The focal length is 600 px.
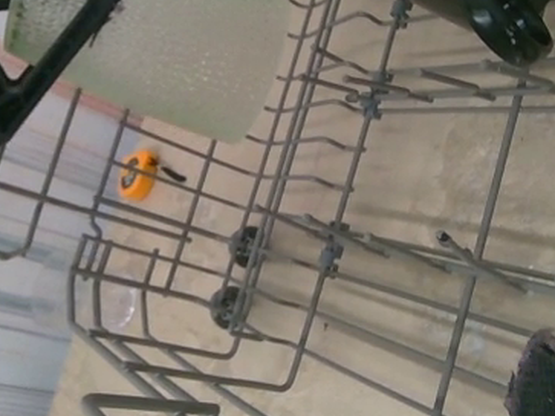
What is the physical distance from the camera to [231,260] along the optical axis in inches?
19.90

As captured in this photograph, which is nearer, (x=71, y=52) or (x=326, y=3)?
(x=71, y=52)

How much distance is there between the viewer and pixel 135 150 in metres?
0.794

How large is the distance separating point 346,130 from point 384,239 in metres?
0.120

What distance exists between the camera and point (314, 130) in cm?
52.2

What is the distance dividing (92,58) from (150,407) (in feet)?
0.520

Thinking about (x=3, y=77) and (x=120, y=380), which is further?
(x=120, y=380)

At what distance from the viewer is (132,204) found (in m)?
0.756

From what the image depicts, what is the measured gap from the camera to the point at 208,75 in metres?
0.258

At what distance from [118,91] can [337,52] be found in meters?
0.308

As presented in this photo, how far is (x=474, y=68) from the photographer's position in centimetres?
40.2

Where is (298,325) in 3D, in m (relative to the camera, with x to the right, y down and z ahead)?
(0.015, 0.088, 0.470)

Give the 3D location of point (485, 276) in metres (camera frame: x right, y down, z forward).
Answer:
(0.106, 0.034, 0.325)

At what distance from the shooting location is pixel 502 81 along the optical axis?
39.2 cm

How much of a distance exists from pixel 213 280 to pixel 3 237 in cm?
35.8

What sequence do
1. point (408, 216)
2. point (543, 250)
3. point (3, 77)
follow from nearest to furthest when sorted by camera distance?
point (3, 77) → point (543, 250) → point (408, 216)

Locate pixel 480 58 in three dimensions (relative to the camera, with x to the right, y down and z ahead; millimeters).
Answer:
(136, -101, 411)

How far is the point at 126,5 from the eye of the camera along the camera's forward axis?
239 mm

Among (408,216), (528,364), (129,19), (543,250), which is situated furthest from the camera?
(408,216)

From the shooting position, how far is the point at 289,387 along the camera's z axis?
419mm

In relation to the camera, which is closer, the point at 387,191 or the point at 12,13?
the point at 12,13

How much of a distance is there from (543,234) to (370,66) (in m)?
0.204

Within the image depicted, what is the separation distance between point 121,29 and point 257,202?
32.3 cm
